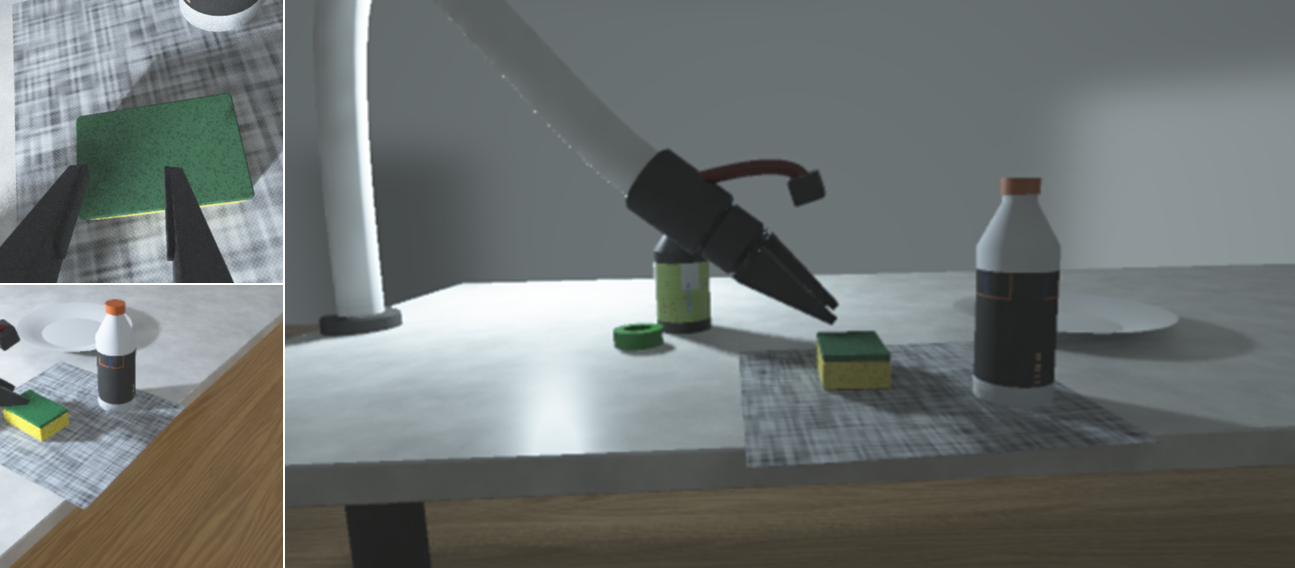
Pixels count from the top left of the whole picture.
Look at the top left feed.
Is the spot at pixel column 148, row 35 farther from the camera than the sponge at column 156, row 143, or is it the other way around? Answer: the spot at pixel column 148, row 35
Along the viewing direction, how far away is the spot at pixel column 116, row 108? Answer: ~0.178 meters
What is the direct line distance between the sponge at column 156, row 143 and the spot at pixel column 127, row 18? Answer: ~0.124 meters
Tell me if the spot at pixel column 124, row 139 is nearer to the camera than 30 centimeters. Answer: yes
